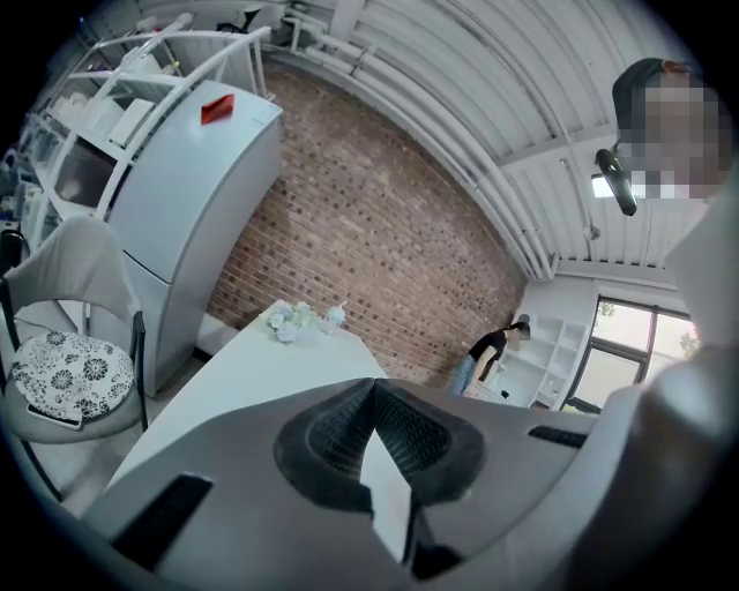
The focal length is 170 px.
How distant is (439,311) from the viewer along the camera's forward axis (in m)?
1.689

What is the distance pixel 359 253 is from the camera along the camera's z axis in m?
1.320

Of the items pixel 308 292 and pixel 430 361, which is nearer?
pixel 308 292

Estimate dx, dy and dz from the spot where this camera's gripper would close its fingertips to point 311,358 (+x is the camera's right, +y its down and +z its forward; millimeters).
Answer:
(-214, 173, 443)

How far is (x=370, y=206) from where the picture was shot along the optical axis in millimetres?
1292

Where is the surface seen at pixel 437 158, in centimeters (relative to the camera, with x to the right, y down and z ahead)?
(64.4, -132.8, 143.9)

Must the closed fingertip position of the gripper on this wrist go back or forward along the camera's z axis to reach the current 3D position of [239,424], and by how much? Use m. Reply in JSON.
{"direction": "back", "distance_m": 0.058}

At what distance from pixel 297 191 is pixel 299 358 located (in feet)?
3.731

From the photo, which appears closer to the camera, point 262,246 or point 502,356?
point 262,246

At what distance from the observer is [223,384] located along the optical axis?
241 mm

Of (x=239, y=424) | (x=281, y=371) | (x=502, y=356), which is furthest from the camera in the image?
(x=502, y=356)

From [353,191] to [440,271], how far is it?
3.494 feet

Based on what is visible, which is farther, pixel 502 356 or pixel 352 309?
pixel 502 356

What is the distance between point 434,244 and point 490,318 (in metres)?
1.350

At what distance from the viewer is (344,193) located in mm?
1209

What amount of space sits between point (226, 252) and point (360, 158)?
1.196m

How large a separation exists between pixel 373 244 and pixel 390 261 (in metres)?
0.204

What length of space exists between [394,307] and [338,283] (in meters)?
0.523

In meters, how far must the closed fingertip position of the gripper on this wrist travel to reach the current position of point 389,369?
1.628

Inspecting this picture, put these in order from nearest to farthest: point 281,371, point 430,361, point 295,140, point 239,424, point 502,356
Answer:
point 239,424
point 281,371
point 295,140
point 430,361
point 502,356

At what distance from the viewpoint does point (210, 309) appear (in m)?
0.980

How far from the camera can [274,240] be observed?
1091 mm

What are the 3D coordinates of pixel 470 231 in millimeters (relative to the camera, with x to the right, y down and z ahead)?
(1070, -658, 1708)

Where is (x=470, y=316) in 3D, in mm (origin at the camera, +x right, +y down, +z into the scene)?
(1151, 296, 1885)

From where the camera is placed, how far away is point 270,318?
0.510m

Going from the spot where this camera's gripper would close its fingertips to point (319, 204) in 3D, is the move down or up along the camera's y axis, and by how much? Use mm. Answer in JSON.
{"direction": "up", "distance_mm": 682}

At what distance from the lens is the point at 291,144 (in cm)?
100.5
